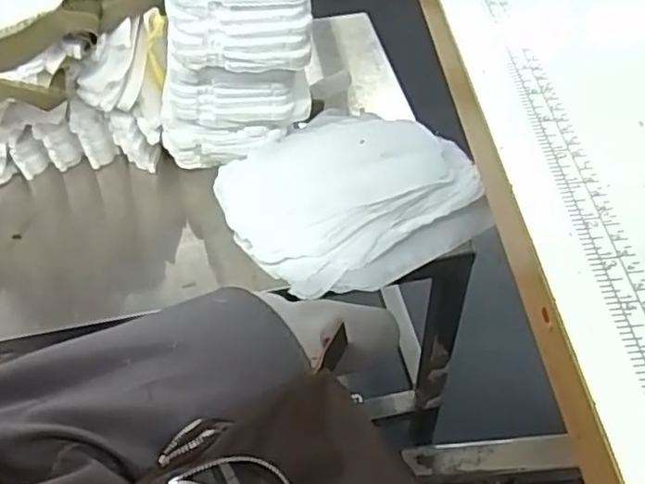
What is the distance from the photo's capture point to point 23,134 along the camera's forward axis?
0.690m

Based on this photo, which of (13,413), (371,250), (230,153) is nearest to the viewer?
(13,413)

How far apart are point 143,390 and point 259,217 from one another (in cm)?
27.0

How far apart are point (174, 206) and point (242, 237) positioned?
12.0 cm

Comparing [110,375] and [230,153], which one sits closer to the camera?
[110,375]

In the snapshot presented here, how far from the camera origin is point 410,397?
94.4cm

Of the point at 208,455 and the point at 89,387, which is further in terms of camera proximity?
the point at 89,387

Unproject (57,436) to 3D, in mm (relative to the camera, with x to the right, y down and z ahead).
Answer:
(-162, 119, 392)

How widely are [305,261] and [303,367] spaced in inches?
7.22

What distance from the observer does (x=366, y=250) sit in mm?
632

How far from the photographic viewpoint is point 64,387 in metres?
0.430

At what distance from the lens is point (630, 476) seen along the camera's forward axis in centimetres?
23.9

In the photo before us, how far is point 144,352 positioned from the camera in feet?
1.440

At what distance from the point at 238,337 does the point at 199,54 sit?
0.281 m

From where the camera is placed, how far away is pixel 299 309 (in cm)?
49.4

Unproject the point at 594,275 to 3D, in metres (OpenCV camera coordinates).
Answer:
(0.126, 0.016, 0.298)

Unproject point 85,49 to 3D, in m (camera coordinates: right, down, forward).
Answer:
(-0.241, -0.196, 0.655)

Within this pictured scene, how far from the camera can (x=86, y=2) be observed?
0.683m

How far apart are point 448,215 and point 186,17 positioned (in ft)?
1.013

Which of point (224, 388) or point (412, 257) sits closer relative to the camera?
point (224, 388)

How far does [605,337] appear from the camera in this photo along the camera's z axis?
10.80 inches

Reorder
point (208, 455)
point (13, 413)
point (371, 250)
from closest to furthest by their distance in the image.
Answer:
point (208, 455) → point (13, 413) → point (371, 250)

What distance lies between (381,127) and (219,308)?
1.118 feet
